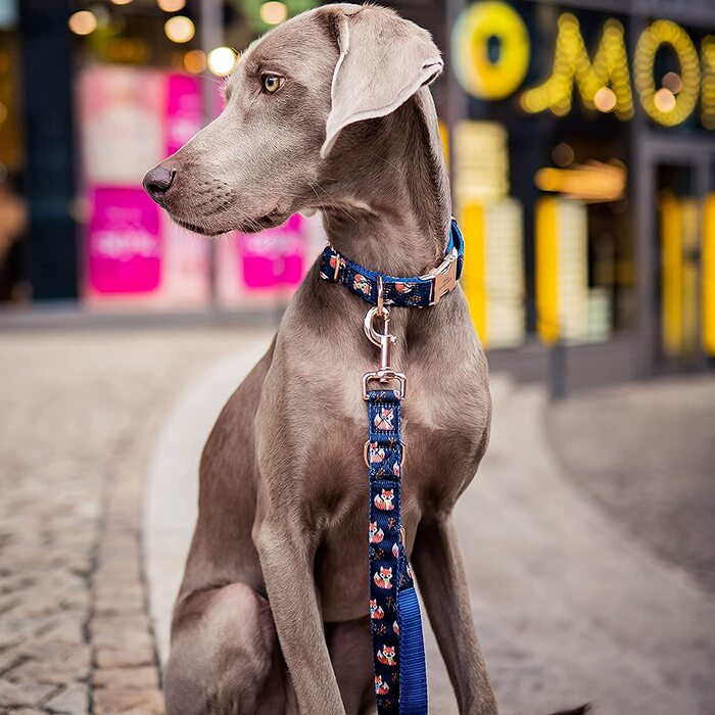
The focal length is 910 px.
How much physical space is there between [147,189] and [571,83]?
886 centimetres

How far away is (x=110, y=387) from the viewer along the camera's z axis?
6.81m

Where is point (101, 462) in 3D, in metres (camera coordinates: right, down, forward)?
(-1.36, 0.56, 4.85)

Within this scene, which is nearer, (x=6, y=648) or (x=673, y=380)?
(x=6, y=648)

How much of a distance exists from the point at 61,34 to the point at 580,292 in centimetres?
619

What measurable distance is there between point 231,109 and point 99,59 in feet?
28.3

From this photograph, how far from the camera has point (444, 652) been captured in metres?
2.04

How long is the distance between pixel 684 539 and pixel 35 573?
3.03 metres

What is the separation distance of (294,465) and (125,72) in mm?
8977

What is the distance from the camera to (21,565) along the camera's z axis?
3.34 metres

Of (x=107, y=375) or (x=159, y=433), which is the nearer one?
(x=159, y=433)

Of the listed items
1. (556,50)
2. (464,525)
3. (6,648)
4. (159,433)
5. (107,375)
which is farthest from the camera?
(556,50)

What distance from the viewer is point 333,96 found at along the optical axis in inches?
66.2

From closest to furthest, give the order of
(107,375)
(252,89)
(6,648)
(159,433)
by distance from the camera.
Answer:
(252,89) < (6,648) < (159,433) < (107,375)

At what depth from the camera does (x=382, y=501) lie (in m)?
1.77

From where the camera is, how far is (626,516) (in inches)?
192

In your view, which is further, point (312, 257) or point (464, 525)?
point (312, 257)

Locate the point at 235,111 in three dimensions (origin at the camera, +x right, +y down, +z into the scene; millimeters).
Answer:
(-249, -502, 1864)

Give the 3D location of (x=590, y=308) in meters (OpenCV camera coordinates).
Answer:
(2.61, -0.54, 10.23)

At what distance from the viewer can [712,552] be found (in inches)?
170

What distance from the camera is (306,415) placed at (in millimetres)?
1776

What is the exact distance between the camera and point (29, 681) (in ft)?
8.11

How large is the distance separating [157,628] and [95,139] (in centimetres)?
797
